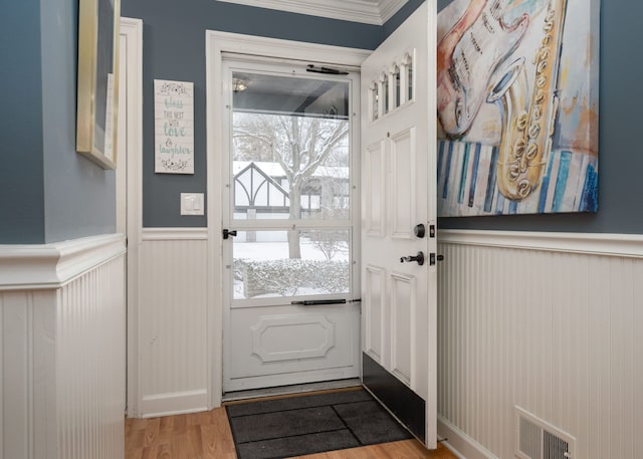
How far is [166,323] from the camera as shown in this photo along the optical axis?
90.3 inches

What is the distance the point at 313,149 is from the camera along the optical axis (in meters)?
2.66

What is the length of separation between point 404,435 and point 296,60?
7.10ft

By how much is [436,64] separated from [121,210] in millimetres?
1737

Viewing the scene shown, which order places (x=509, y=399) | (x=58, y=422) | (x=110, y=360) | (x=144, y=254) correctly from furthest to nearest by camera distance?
(x=144, y=254), (x=509, y=399), (x=110, y=360), (x=58, y=422)

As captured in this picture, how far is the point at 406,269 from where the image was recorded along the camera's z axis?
2004 millimetres

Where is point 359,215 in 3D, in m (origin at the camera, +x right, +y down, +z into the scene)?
(0.24, -0.09, 2.71)

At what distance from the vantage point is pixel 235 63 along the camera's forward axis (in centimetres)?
247

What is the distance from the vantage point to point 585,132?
49.5 inches

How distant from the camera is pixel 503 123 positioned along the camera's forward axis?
1.59 metres

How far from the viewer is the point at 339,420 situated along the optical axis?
2.20m

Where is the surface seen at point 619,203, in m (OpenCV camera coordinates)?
(0.84, -0.07, 1.19)

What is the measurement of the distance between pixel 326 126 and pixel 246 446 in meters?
1.87

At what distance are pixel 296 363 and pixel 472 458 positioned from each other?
117 centimetres

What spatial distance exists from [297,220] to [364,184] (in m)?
0.47

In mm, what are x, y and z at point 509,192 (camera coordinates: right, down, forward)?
(698, -138, 1551)

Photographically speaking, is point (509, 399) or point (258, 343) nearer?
point (509, 399)

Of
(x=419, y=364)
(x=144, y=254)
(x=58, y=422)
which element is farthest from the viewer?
(x=144, y=254)

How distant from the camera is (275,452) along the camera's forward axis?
191 centimetres

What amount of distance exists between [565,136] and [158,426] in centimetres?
224

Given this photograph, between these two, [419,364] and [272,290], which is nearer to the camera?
[419,364]

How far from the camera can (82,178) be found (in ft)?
3.28

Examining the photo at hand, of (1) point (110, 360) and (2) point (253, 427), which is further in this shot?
(2) point (253, 427)
